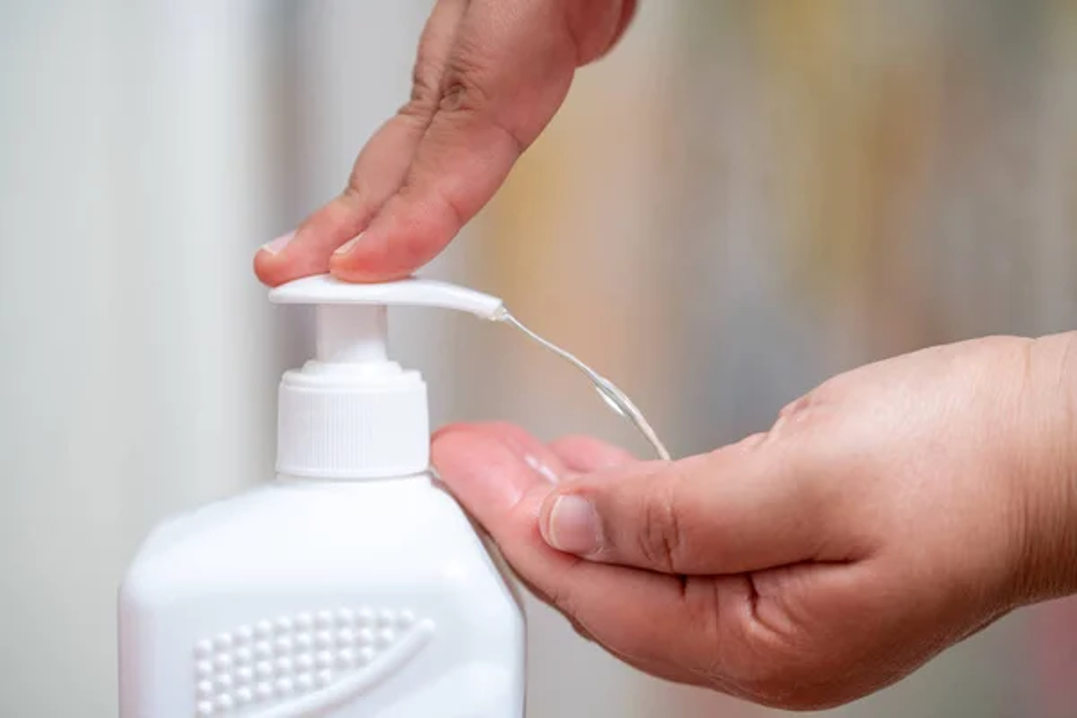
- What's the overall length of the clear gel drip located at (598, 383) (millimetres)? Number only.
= 48
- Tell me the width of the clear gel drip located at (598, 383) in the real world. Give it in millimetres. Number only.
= 3
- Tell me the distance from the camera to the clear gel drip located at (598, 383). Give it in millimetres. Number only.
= 400
